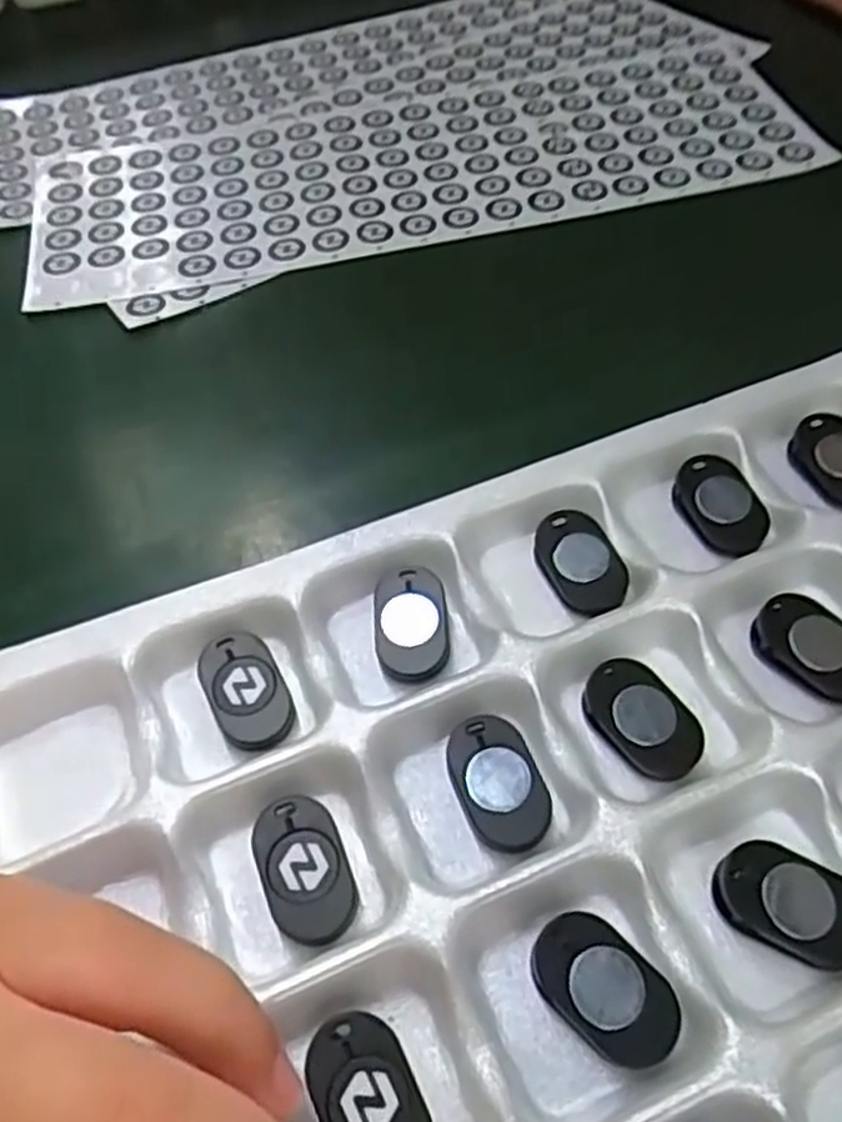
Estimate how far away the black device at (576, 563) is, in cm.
22.2
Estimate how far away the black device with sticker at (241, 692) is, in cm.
20.7
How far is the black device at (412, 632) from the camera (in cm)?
21.5
